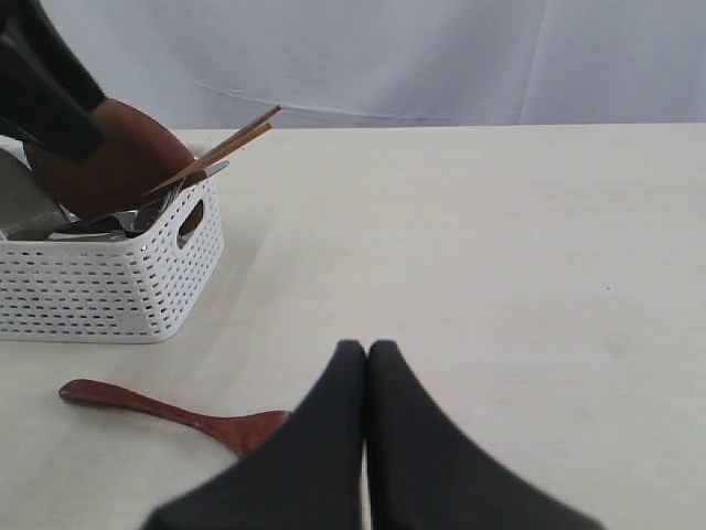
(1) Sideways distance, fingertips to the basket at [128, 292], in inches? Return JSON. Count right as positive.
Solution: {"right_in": -5.7}
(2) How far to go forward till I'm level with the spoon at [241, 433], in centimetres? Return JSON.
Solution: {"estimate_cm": 15.8}
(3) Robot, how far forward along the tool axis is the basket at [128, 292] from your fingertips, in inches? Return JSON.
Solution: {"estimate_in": 8.8}
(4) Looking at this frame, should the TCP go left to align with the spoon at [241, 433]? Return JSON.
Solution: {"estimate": true}
